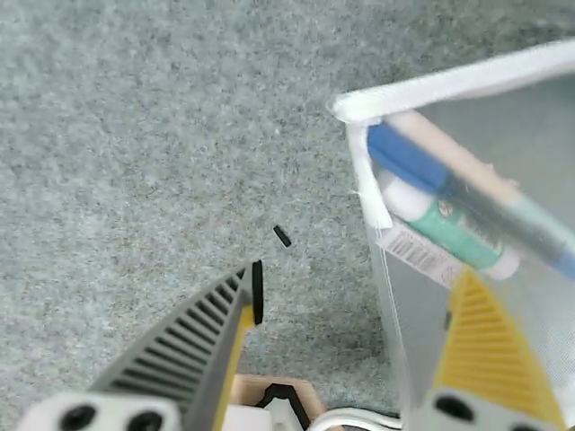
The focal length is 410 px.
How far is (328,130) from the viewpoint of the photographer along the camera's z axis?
0.187m

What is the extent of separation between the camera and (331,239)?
0.211 metres

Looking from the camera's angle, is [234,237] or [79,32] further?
[234,237]

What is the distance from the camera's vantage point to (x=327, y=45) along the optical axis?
0.172 m

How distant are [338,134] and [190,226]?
0.284 feet

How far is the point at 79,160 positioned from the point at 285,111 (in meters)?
0.099

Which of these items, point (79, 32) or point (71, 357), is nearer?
point (79, 32)

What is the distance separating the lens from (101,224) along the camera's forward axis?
20.6cm

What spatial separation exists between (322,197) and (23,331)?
0.187m

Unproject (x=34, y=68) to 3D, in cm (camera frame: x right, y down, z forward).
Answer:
(-10.5, -6.1, 17.5)

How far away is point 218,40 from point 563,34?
146 mm

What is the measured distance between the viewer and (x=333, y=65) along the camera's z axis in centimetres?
17.6

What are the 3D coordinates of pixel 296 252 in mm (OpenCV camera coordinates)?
(9, 21, 214)

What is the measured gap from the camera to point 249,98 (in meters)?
0.181

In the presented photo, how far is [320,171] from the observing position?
0.195 meters

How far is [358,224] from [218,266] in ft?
0.252

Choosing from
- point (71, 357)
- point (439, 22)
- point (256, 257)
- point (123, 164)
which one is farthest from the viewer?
point (71, 357)

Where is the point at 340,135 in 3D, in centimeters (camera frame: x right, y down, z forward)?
(2.8, -3.5, 18.8)

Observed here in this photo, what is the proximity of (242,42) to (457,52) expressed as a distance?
0.091 m

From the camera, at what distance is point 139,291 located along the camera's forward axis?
8.79 inches

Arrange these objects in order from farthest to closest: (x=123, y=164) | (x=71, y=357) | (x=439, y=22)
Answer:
(x=71, y=357) > (x=123, y=164) > (x=439, y=22)

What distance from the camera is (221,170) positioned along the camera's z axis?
0.195 meters

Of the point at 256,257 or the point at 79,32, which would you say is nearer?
the point at 79,32
